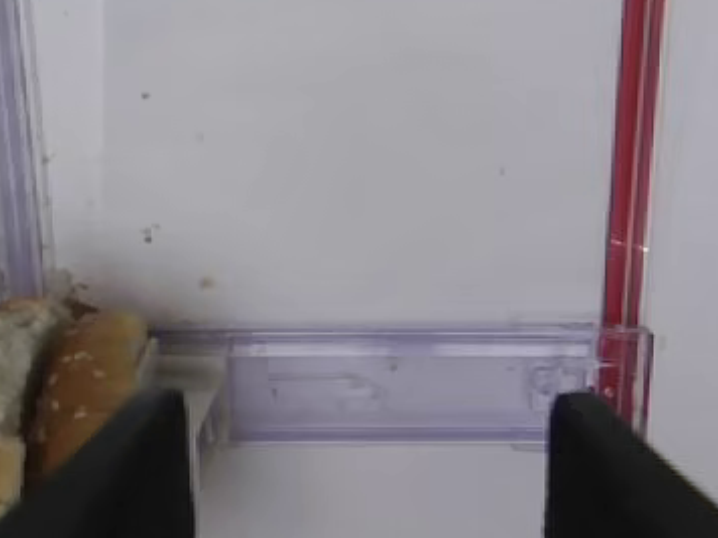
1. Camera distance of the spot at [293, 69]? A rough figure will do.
25 centimeters
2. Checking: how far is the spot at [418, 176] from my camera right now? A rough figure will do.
26 centimeters
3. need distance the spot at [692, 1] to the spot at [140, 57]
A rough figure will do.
14 centimeters
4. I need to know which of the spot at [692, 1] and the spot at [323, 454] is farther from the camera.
The spot at [323, 454]
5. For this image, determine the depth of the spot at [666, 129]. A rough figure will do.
26 centimeters
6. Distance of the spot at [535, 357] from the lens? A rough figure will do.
28 centimeters
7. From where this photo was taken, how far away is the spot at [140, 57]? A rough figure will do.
25 centimeters
